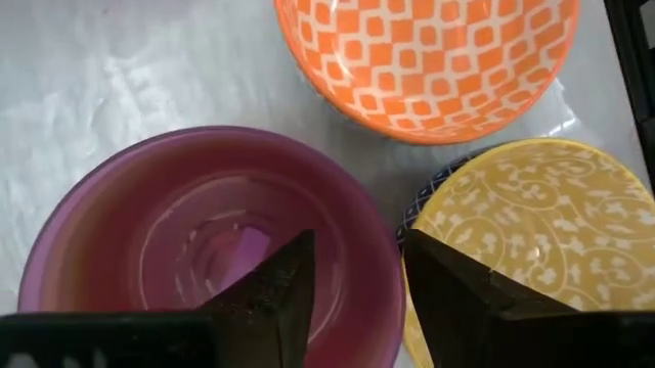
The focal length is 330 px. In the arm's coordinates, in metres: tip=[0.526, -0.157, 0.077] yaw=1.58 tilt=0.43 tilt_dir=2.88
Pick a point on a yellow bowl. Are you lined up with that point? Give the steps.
Yellow bowl: at (532, 235)
Going straight down, the gripper lands at: (358, 243)
Gap right in the picture ~ 0.110 m
Gap up in the picture ~ -0.004 m
Picture right, in the arm's axes = (cos(yaw), sin(yaw)) = (cos(1.58), sin(1.58)) = (-0.009, 1.000)
Picture up, in the arm's axes = (-sin(yaw), cos(yaw)) = (-1.000, -0.009)
Move = gap right * picture right + gap up * picture up = 0.110 * (-0.009, 1.000) + (-0.004) * (-1.000, -0.009) = (0.003, 0.110) m
Target = tip + move = (0.526, -0.157) + (0.003, 0.110) = (0.529, -0.047) m
Distance to move = sqrt(0.003**2 + 0.110**2) = 0.110 m
Lined up (within 0.02 m)? 0.110 >= 0.02, so no
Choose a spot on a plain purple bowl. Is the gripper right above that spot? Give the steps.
Plain purple bowl: at (184, 225)
Going straight down, the gripper lands at: (358, 243)
Gap right in the picture ~ -0.062 m
Gap up in the picture ~ 0.006 m
Picture right, in the arm's axes = (cos(yaw), sin(yaw)) = (cos(1.58), sin(1.58)) = (-0.009, 1.000)
Picture up, in the arm's axes = (-sin(yaw), cos(yaw)) = (-1.000, -0.009)
Move = gap right * picture right + gap up * picture up = -0.062 * (-0.009, 1.000) + 0.006 * (-1.000, -0.009) = (-0.005, -0.062) m
Target = tip + move = (0.526, -0.157) + (-0.005, -0.062) = (0.521, -0.219) m
Distance to move = sqrt((-0.005)**2 + (-0.062)**2) = 0.062 m
Lined up (within 0.02 m)? 0.062 >= 0.02, so no
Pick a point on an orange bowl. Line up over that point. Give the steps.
Orange bowl: at (430, 60)
Going straight down, the gripper lands at: (358, 243)
Gap right in the picture ~ 0.048 m
Gap up in the picture ~ 0.089 m
Picture right, in the arm's axes = (cos(yaw), sin(yaw)) = (cos(1.58), sin(1.58)) = (-0.009, 1.000)
Picture up, in the arm's axes = (-sin(yaw), cos(yaw)) = (-1.000, -0.009)
Move = gap right * picture right + gap up * picture up = 0.048 * (-0.009, 1.000) + 0.089 * (-1.000, -0.009) = (-0.089, 0.047) m
Target = tip + move = (0.526, -0.157) + (-0.089, 0.047) = (0.437, -0.110) m
Distance to move = sqrt((-0.089)**2 + 0.047**2) = 0.101 m
Lined up already (within 0.02 m)? 0.101 >= 0.02, so no
